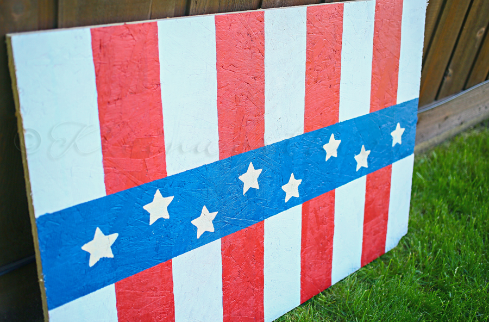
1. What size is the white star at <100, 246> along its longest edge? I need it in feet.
approximately 0.3 feet
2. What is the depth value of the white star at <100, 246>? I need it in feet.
approximately 5.1 feet
